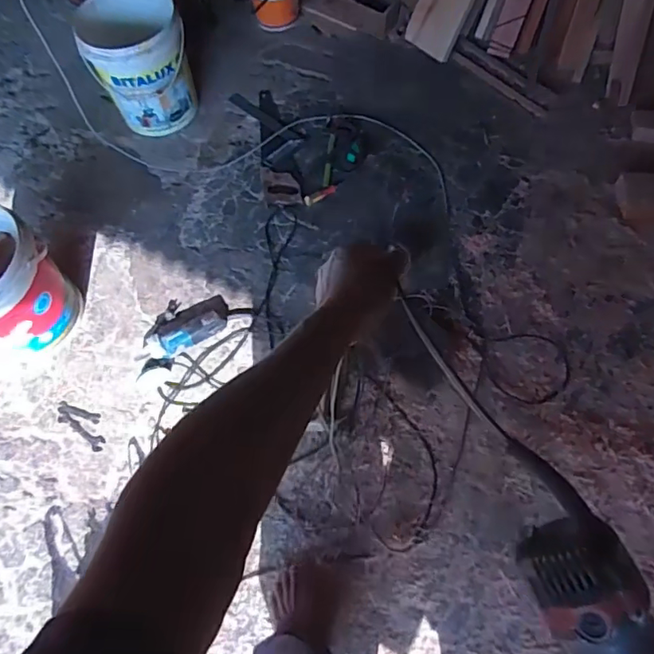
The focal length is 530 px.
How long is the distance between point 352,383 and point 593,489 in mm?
596

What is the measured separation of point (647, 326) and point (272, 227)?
3.451ft

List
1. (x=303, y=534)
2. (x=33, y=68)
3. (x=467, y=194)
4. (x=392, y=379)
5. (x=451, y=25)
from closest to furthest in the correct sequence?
(x=303, y=534) → (x=392, y=379) → (x=467, y=194) → (x=451, y=25) → (x=33, y=68)

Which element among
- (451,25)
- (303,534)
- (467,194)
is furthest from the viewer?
(451,25)

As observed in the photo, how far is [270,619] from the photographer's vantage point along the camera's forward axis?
46.32 inches

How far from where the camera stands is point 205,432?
0.344 metres

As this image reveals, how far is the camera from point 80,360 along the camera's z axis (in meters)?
1.456

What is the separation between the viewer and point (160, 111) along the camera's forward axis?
5.416 ft

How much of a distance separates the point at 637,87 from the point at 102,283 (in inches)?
69.52

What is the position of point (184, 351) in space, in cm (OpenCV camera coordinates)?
(-38.0, 6.3, 140.9)

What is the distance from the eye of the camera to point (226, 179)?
5.479ft

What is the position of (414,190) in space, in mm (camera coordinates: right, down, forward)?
(270, -423, 1617)

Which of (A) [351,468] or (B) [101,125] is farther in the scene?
(B) [101,125]

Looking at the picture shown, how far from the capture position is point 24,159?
175.6 centimetres

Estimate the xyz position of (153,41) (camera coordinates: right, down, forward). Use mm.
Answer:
(-500, -823, 1443)

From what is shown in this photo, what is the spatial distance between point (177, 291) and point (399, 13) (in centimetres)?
128.6

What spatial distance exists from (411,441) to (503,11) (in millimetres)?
1470

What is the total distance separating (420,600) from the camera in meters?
1.205

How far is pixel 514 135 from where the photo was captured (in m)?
1.669

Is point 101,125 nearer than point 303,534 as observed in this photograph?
No

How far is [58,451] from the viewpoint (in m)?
1.365

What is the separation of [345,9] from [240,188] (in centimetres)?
87.0
